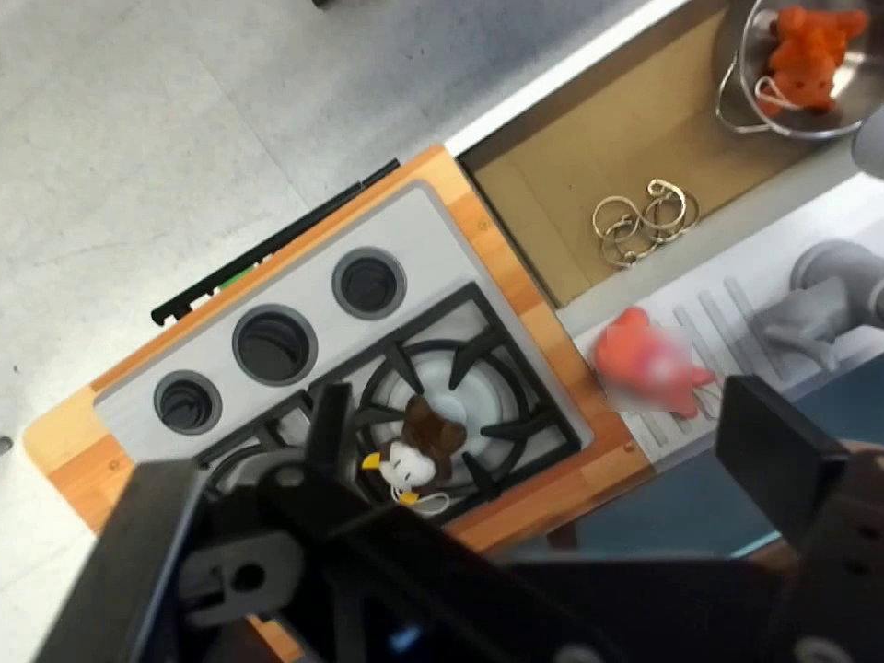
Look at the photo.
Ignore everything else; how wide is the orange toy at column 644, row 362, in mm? The orange toy at column 644, row 362: about 42 millimetres.
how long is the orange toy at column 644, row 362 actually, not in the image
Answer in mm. Somewhere around 82 millimetres.
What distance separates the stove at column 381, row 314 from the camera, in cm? The depth is 44.4 centimetres.
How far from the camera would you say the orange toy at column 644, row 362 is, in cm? The camera is 43.3 centimetres from the orange toy at column 644, row 362.
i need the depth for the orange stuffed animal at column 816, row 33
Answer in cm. Its depth is about 43.9 centimetres.
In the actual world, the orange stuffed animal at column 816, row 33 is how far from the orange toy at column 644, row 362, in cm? ~24.2 centimetres
